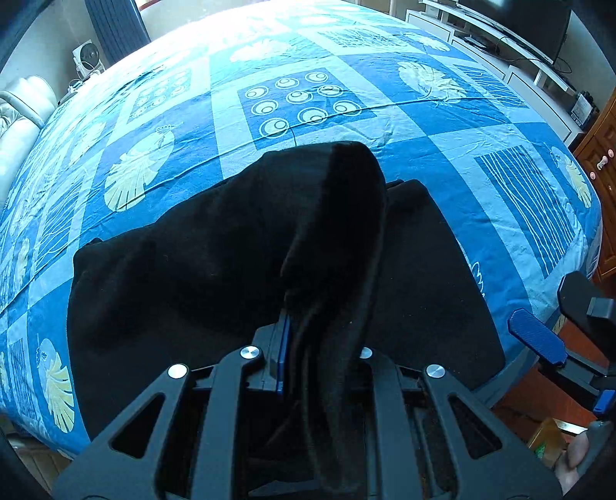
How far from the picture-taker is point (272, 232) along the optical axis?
0.389 feet

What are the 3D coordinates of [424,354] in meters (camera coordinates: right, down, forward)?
(0.066, 0.060, 0.112)

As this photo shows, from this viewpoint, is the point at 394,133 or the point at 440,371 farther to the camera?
the point at 394,133

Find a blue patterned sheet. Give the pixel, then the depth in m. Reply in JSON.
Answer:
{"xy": [308, 96], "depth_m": 0.256}

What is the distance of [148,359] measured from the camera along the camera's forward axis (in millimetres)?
123

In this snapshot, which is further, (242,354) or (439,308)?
(439,308)

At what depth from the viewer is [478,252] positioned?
0.165 meters

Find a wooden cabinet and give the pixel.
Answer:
(605,142)

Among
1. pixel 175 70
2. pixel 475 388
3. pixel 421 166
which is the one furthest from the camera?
pixel 175 70

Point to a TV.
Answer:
[519,23]

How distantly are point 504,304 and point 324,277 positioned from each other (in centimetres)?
17.0

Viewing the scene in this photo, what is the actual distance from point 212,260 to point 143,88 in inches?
22.30

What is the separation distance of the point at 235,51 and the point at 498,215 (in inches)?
22.21

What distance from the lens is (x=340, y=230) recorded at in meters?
0.099

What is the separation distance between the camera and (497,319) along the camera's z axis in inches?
5.55

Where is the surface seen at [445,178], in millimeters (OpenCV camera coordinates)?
(134, -68, 195)

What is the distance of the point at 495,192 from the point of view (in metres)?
0.187

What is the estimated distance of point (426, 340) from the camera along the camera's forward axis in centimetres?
11.5

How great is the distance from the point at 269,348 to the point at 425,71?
1.513 ft

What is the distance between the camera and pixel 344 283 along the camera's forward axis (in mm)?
100
